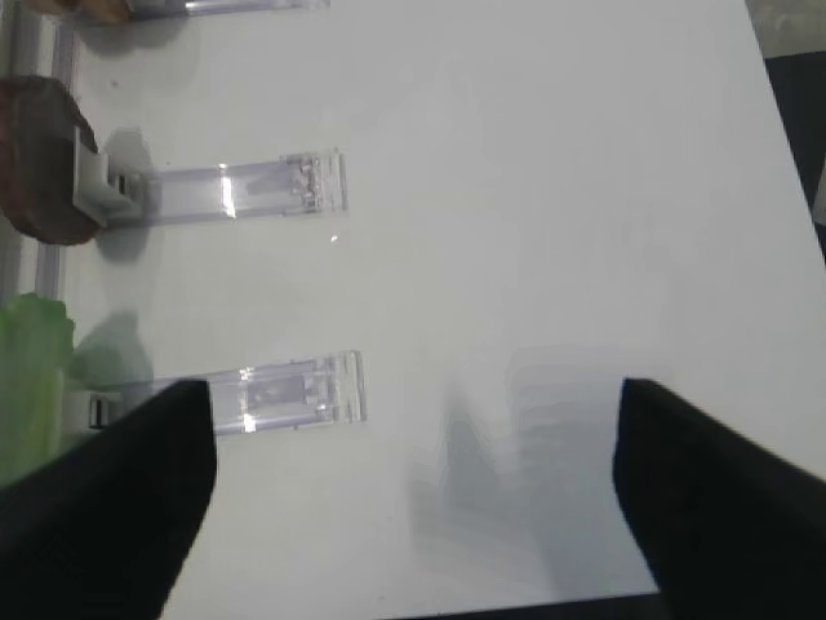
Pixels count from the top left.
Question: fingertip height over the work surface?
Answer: 21.9 cm

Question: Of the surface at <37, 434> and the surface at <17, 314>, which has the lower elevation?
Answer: the surface at <37, 434>

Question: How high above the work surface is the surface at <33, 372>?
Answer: 6.0 cm

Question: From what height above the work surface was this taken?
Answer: 34.4 cm

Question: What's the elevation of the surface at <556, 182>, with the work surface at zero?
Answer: 0.0 cm

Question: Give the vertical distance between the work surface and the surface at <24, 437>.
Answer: 6.0 cm

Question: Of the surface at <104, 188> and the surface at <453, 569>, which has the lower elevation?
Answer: the surface at <453, 569>

